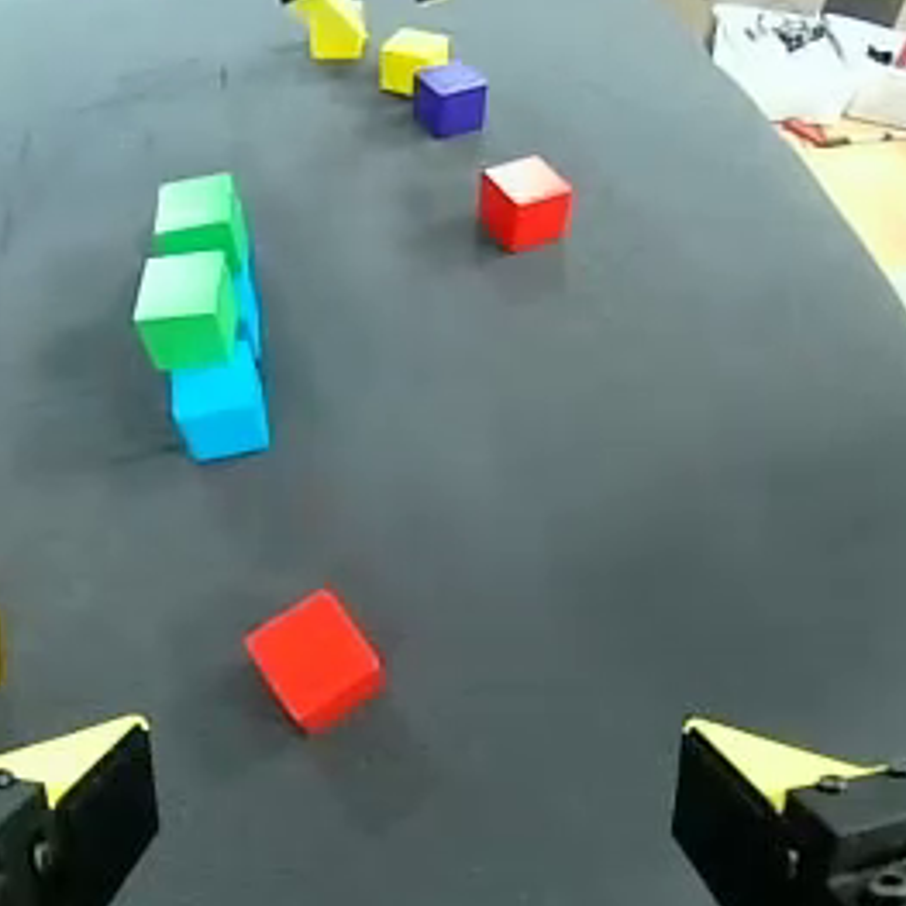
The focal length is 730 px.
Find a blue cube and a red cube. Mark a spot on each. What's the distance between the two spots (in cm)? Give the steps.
Blue cube: pixel (222, 418), depth ≈ 25.0 cm
Red cube: pixel (315, 656), depth ≈ 20.5 cm
Difference across the image ≈ 8.2 cm
Depth difference = 25.0 - 20.5 = 4.5 cm
Straight-line distance = √(difference across the image² + depth difference²) = √(8.2² + 4.5²) = 9.4 cm
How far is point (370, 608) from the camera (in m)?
0.243
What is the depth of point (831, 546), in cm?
25.3
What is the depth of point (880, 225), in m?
1.473
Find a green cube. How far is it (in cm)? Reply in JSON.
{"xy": [184, 311], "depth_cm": 23.0}
